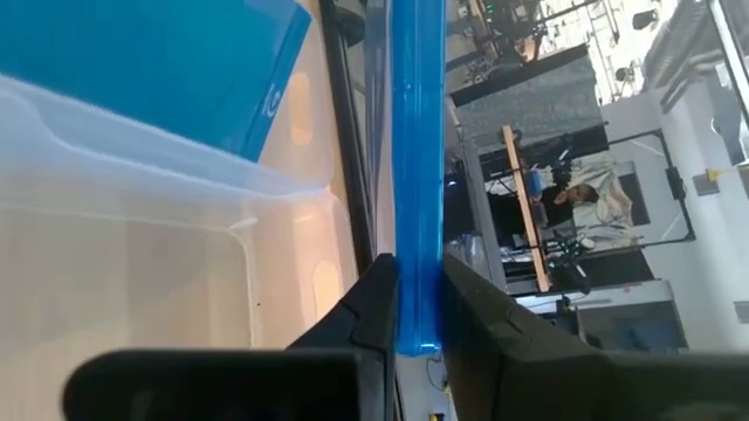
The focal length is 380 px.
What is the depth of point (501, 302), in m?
0.074
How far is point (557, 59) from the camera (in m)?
3.661
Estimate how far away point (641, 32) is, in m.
3.389
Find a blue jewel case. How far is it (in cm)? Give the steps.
Pixel: (418, 164)
Opposite edges: (393, 178), (442, 177)
Apparent span = sqrt((442 - 393)^2 + (178 - 177)^2) = 49 px
Actual span ≈ 1.2 cm
Distance from the camera = focal length * actual span / apparent span = 380 * 1.2 / 49 = 9.3 cm
